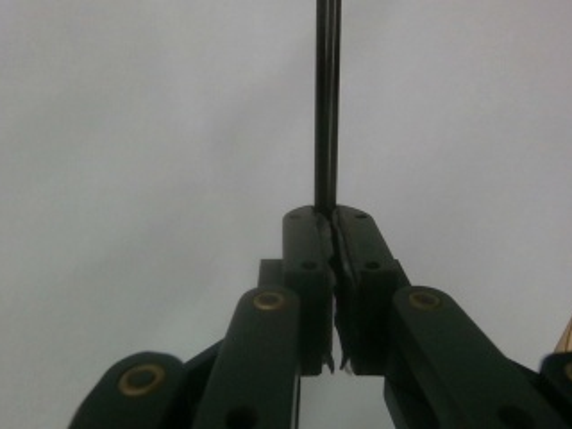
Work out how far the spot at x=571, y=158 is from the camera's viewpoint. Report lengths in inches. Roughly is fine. 8 inches.
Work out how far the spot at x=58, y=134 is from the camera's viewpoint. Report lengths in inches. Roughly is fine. 6 inches.
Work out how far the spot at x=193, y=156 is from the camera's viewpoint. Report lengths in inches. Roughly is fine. 6 inches.
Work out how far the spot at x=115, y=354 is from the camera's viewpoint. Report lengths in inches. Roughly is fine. 5 inches.
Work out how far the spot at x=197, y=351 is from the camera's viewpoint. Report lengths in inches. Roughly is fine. 5 inches.
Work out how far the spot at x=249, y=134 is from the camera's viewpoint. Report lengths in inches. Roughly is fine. 6 inches.
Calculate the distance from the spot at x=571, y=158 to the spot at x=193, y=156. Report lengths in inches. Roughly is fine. 7 inches.
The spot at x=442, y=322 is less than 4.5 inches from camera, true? Yep.
